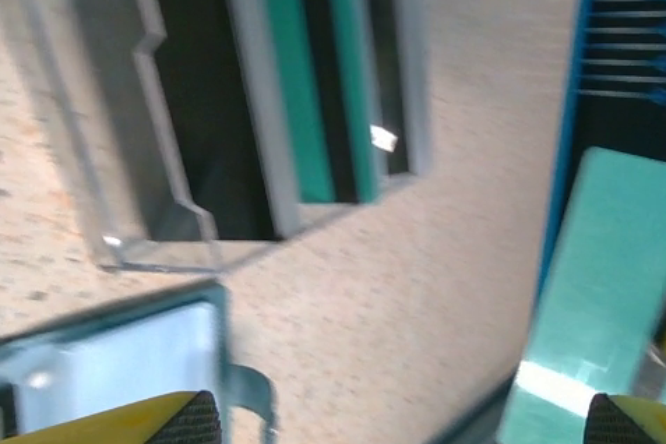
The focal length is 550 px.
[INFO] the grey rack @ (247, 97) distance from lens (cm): 17.1
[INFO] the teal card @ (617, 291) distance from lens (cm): 14.2
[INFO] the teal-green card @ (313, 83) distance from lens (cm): 19.8
